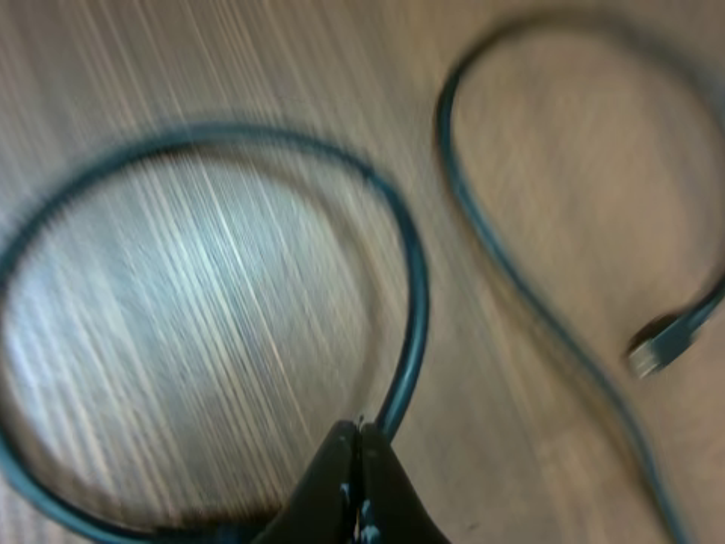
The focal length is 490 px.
quick q: the spot at (x=265, y=432) under 0.3 m from the cam?
A) No
B) Yes
Answer: B)
Compute the depth of the spot at (x=437, y=215) in camera coordinates.
A) 0.380 m
B) 0.189 m
C) 0.764 m
D) 0.094 m
Answer: B)
Estimate the true distance between the spot at (x=265, y=432) and the spot at (x=447, y=309).
A) 0.078 m
B) 0.266 m
C) 0.144 m
D) 0.043 m
Answer: A)
Compared with the spot at (x=478, y=23), is the spot at (x=129, y=405) farther from the camera?
A) No
B) Yes
Answer: A)
What is the distance between the camera and the spot at (x=447, y=309)?
A) 0.184 m
B) 0.096 m
Answer: A)
Tell me the distance from the viewpoint to the spot at (x=212, y=351).
A) 0.161 m
B) 0.095 m
Answer: A)
